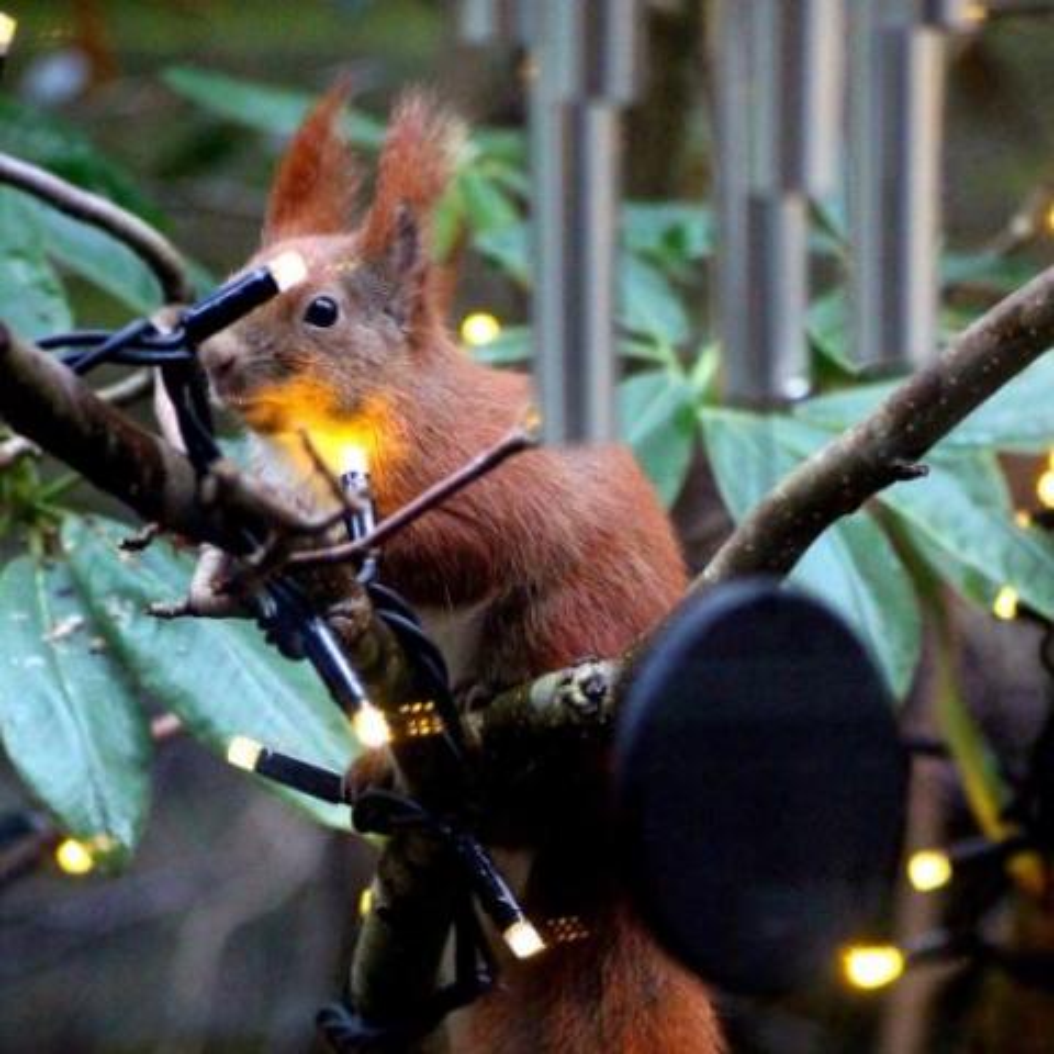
* **the black rounded object span across:** 0.057 metres.
* **the thin twig located at (x=422, y=501) breadth:** 0.004 metres.
* **the black rounded object distance to camera:** 0.827 metres.
* **length (the black rounded object):** 0.082 metres.
* **the green leaf located at (x=205, y=659) depth estimate:** 1.084 metres.
